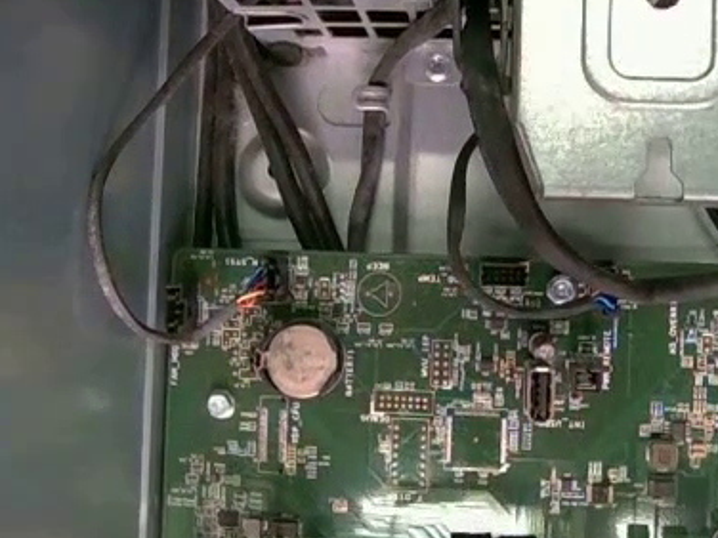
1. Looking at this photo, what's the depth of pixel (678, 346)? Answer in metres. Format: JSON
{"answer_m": 0.199}
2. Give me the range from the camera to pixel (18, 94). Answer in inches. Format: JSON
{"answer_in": 6.1}
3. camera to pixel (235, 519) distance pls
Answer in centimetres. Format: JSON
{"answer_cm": 21.9}
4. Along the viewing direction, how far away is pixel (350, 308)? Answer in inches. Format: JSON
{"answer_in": 8.4}
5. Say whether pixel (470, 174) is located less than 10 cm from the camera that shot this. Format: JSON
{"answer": false}
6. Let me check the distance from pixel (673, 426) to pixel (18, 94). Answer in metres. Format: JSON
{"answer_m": 0.177}
